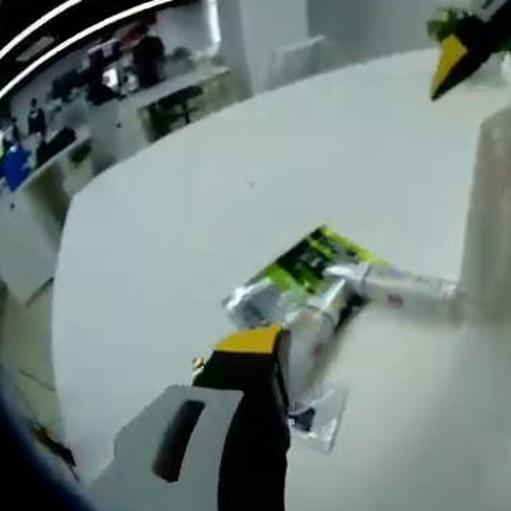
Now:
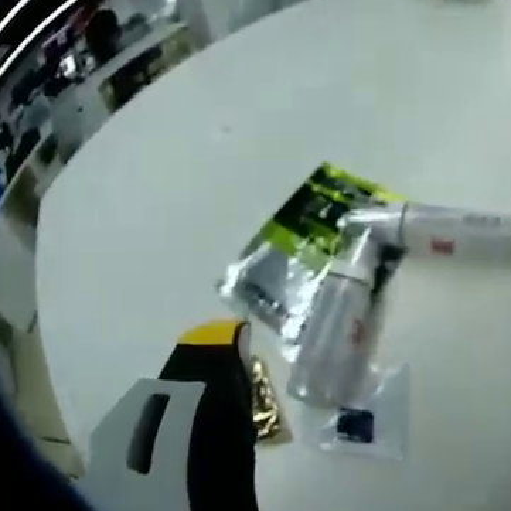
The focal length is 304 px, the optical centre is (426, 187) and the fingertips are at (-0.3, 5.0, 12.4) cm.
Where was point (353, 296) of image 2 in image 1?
[321, 325]
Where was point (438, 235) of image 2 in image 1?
[391, 291]
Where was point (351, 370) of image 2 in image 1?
[308, 375]
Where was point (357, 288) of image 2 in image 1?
[325, 320]
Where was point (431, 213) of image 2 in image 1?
[390, 273]
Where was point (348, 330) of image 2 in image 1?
[312, 348]
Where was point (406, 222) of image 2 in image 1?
[369, 278]
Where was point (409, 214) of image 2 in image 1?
[373, 272]
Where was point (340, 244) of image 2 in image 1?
[322, 288]
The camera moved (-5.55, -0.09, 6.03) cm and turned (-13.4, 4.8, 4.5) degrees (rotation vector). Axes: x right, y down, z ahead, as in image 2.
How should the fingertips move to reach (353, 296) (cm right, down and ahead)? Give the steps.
Same point in image 1: (321, 325)
Lens distortion: too large to triangulate
Estimated depth ≈ 17.0 cm
Right of the camera ≈ -4.4 cm
Down from the camera ≈ 6.6 cm
Offset = (right, down, depth) - fingertips = (-4.4, 6.6, 17.0) - (-0.3, 5.0, 12.4) = (-4.1, 1.6, 4.6) cm
If I closed now, would that point be between the fingertips? no
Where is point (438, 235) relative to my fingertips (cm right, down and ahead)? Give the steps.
Same point in image 1: (391, 291)
Lens distortion: small
With the camera's turn undone = (391, 291) rotated by (13.4, -4.8, -4.5) degrees = (373, 220)
Disparity in x = 373 - 438 = -65 px
Pixels from centre = 373 - 426 = -53 px
Depth = (focal length · move right - pixels from centre · move ahead) / disparity = (304 · (-5.55) - (-53) · 6.03) / (-65) = (-1687.2 - (-319.59)) / (-65) = -1367.61 / (-65) = 21.0 cm
Right of the camera = (x - centre x) · depth / focal length = (438 - 426) · 21.0 / 304 = 0.8 cm
Down from the camera = (y - centre y) · depth / focal length = (235 - 187) · 21.0 / 304 = 3.3 cm
Offset = (right, down, depth) - fingertips = (0.8, 3.3, 21.0) - (-0.3, 5.0, 12.4) = (1.1, -1.7, 8.6) cm
If I closed now, would that point be between the fingertips? no
